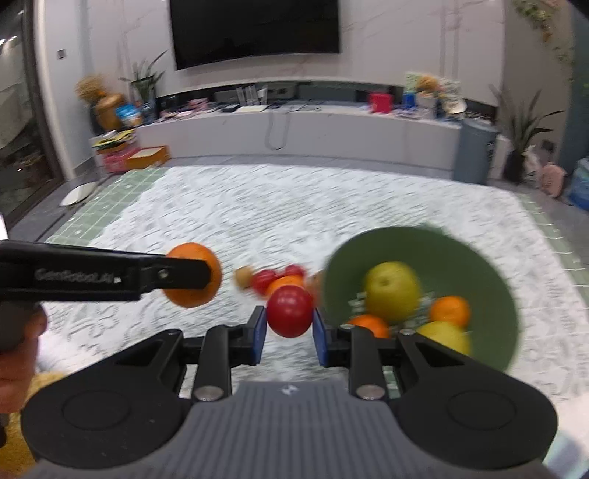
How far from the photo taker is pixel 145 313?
31.1cm

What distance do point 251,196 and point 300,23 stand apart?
156.2cm

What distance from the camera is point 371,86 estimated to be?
5.328ft

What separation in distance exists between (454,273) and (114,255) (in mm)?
313

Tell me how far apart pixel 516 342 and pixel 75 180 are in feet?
9.676

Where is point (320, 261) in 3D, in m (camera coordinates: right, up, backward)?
(0.040, -0.018, -0.371)

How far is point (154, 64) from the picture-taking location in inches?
66.82

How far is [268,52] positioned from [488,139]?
1472 mm

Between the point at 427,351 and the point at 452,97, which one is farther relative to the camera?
the point at 452,97

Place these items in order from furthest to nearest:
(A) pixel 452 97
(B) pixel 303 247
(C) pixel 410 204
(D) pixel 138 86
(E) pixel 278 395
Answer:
1. (D) pixel 138 86
2. (A) pixel 452 97
3. (C) pixel 410 204
4. (B) pixel 303 247
5. (E) pixel 278 395

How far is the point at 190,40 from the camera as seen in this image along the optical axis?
148.4 centimetres

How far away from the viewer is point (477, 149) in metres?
1.238

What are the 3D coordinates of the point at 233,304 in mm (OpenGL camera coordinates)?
(-68, -67, -321)

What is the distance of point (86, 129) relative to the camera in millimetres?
2030

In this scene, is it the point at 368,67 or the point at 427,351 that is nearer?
the point at 427,351

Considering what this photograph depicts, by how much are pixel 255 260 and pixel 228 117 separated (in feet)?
5.320

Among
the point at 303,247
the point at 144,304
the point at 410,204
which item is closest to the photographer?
the point at 144,304

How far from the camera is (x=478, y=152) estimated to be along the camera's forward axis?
124.2 centimetres

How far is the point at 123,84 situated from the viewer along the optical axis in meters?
1.822

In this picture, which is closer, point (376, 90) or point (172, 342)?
point (172, 342)

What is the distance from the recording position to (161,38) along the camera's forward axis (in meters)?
1.531

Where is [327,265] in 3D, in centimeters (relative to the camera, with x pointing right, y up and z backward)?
(3.3, -1.5, -24.7)

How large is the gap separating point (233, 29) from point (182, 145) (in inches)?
37.35
